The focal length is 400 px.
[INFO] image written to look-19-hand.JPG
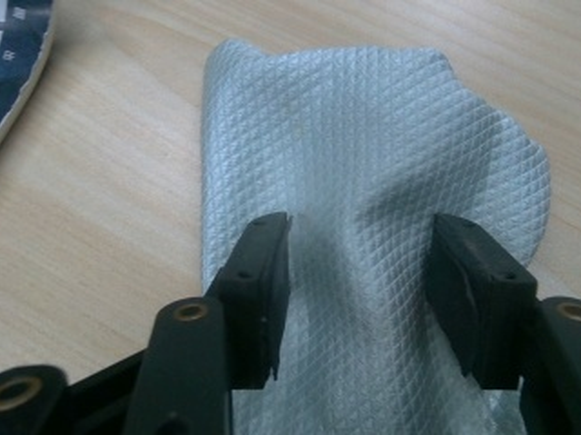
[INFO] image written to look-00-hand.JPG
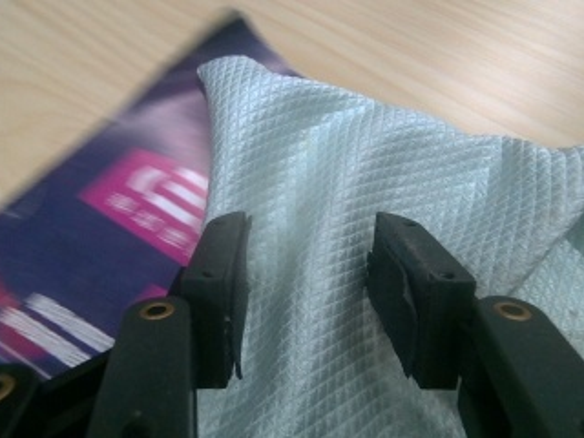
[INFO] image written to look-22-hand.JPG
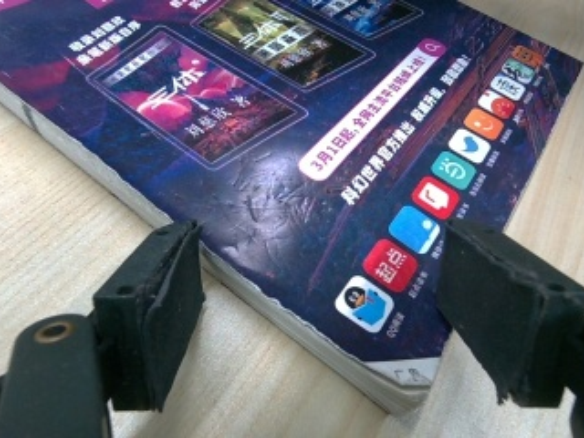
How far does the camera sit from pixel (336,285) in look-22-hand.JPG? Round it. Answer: Pixel (336,285) in look-22-hand.JPG is at a depth of 10 centimetres.
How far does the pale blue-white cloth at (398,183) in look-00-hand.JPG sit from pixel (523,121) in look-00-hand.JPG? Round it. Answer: The direct distance between pixel (523,121) in look-00-hand.JPG and the pale blue-white cloth at (398,183) in look-00-hand.JPG works out to 8 centimetres.
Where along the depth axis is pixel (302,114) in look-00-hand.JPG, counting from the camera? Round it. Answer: The range from the camera to pixel (302,114) in look-00-hand.JPG is 12 centimetres.
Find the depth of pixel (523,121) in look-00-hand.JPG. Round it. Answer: Pixel (523,121) in look-00-hand.JPG has a depth from the camera of 15 centimetres.
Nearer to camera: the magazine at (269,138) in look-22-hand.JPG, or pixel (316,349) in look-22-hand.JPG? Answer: The nearer to the camera, of the magazine at (269,138) in look-22-hand.JPG and pixel (316,349) in look-22-hand.JPG, is pixel (316,349) in look-22-hand.JPG.
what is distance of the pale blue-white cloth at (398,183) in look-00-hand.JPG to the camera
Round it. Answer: From where the picture was taken, the pale blue-white cloth at (398,183) in look-00-hand.JPG is about 11 centimetres away.
